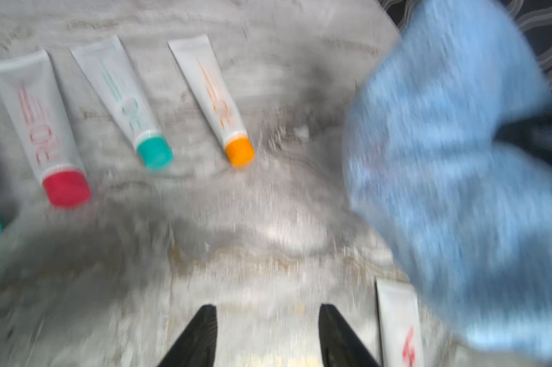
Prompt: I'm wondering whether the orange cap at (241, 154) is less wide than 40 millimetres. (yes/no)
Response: Yes

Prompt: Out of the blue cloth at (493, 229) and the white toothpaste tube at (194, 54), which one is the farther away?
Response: The white toothpaste tube

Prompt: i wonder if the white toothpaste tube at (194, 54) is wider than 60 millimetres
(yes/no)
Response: No

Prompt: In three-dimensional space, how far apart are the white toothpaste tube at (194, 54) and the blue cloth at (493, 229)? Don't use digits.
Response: Three hundred thirty millimetres

